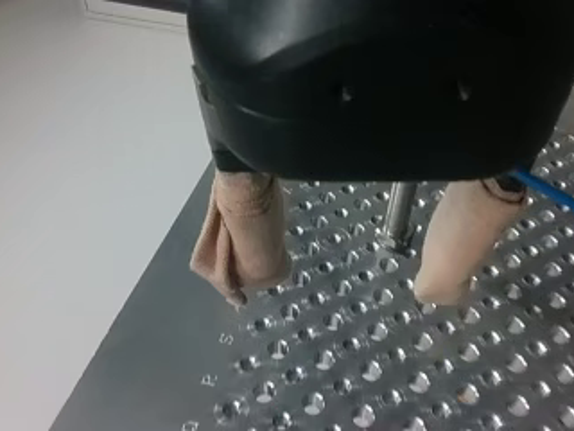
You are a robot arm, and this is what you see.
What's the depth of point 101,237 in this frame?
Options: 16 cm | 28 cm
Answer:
28 cm
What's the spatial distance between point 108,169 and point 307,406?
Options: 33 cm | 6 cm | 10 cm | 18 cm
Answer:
18 cm
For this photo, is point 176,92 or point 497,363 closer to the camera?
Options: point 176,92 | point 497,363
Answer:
point 497,363
